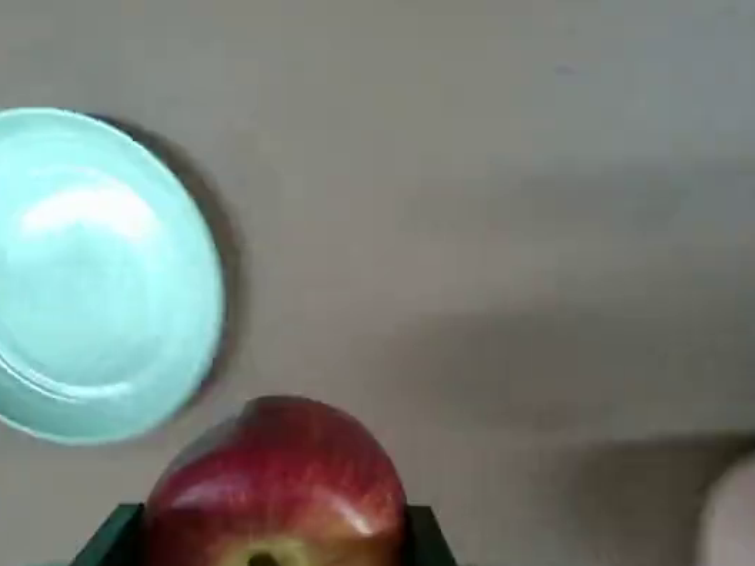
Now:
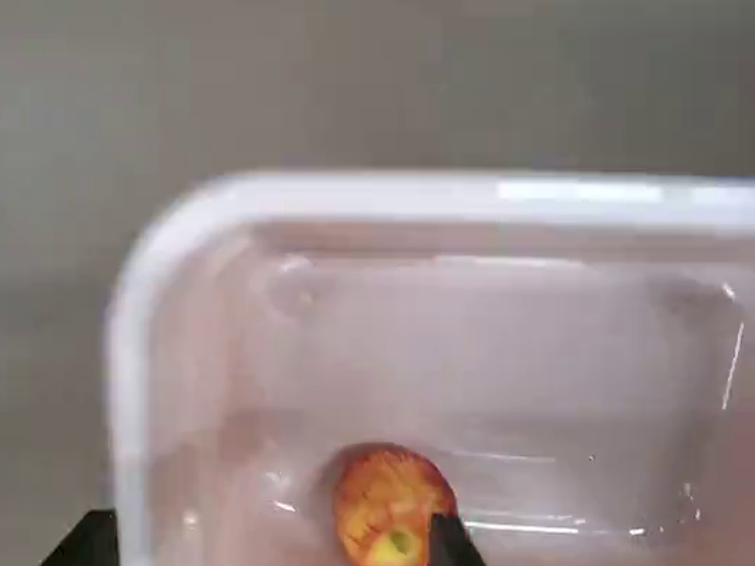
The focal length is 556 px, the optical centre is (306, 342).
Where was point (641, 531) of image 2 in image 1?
out of view
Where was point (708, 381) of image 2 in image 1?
out of view
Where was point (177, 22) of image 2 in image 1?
[659, 265]
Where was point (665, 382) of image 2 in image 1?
out of view
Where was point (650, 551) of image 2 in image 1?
out of view
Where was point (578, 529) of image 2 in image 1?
out of view
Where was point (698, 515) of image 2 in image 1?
out of view
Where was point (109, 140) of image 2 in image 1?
[578, 374]
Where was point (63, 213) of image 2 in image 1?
[525, 439]
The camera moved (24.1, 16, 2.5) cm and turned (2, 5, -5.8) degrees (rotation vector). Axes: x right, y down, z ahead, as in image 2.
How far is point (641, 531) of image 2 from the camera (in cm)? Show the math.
Match in image 1: out of view, so can't triangulate
Depth by eye ≈ 34.0 cm
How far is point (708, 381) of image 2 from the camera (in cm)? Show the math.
Match in image 1: out of view, so can't triangulate
Depth by eye ≈ 31.7 cm
